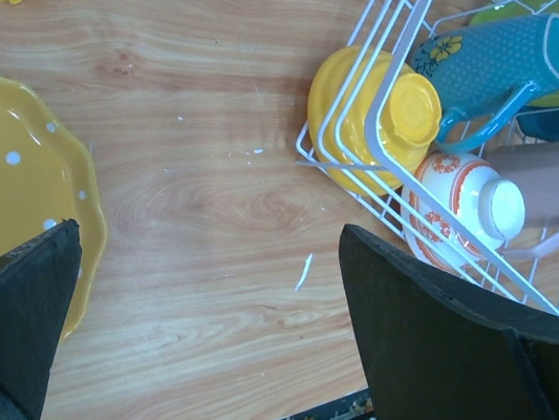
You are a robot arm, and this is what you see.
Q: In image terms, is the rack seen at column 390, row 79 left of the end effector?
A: No
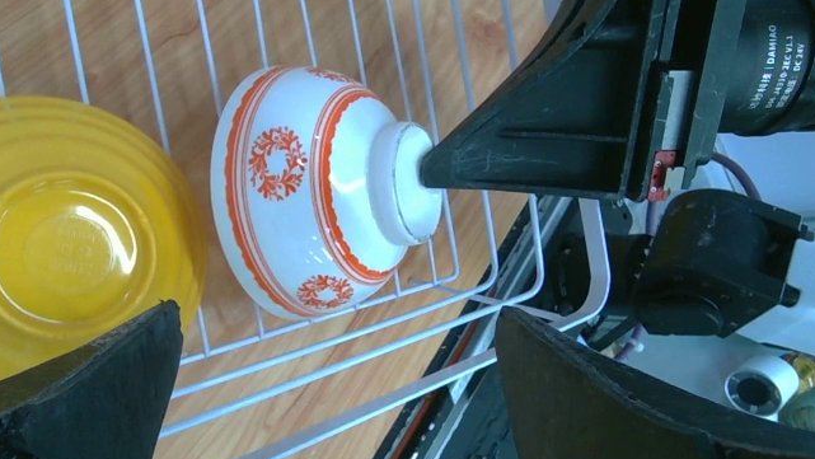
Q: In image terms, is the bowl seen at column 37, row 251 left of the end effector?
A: Yes
